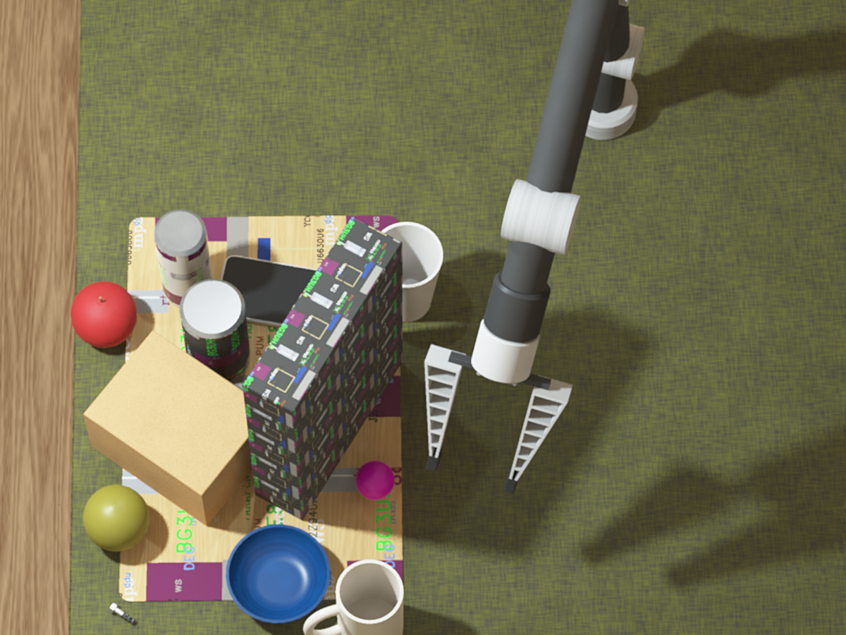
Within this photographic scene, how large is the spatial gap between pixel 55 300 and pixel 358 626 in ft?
4.543

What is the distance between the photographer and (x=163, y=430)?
124.81 inches

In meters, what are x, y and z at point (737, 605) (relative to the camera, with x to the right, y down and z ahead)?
(0.316, 0.289, 3.193)

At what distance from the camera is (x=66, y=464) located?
4255 mm

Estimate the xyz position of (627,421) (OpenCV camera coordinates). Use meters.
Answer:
(0.211, 0.107, 3.274)

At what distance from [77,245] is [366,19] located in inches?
16.07

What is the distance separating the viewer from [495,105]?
3.424 meters

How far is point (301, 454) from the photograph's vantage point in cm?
307.7

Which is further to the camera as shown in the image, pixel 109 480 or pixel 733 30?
pixel 733 30

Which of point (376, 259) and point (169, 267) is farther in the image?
point (169, 267)

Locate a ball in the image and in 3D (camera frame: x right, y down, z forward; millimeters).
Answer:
(116, 518), at (-304, 199, 3157)

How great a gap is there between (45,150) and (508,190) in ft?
4.058

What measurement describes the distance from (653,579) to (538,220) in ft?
1.611

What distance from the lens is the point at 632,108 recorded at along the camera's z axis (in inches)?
133.28

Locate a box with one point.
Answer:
(174, 427)

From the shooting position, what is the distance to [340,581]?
10.124ft

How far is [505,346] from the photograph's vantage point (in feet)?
9.674

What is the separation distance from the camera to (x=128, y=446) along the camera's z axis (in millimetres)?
3167

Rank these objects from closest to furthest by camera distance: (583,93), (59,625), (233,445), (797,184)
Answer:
(583,93) < (233,445) < (797,184) < (59,625)
